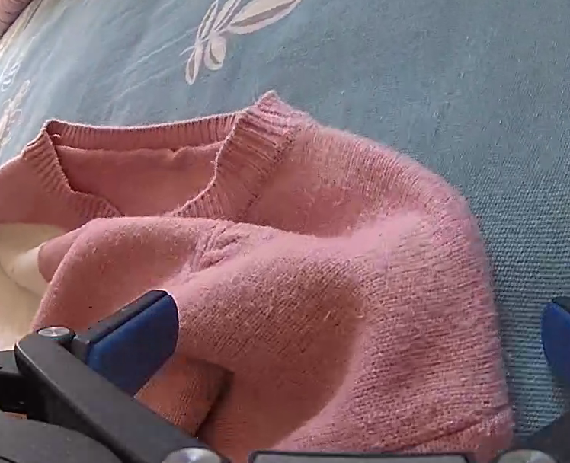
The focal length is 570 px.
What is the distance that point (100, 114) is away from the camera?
1.490ft

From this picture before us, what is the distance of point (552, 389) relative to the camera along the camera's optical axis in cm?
12.3

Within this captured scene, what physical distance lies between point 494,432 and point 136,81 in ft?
1.27

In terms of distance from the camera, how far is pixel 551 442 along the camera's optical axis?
6.0cm

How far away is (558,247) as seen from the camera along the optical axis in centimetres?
14.9

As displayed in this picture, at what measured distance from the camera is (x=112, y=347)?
0.341ft

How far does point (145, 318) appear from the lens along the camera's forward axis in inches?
4.62

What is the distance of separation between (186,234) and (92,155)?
0.16m

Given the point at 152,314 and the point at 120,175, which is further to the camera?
the point at 120,175

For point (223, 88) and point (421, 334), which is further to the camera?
point (223, 88)

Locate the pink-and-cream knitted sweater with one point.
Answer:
(305, 255)

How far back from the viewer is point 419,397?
0.385 feet

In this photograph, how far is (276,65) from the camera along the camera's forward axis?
29.2cm

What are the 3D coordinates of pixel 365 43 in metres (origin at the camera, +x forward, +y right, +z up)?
(0.248, 0.036, 0.086)

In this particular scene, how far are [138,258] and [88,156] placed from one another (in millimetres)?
150

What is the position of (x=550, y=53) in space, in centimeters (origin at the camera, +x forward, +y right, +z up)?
(17.5, 9.2, 6.1)

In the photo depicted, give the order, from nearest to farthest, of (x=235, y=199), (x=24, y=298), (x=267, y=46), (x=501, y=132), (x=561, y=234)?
(x=561, y=234) < (x=501, y=132) < (x=235, y=199) < (x=267, y=46) < (x=24, y=298)

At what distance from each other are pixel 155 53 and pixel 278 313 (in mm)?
345
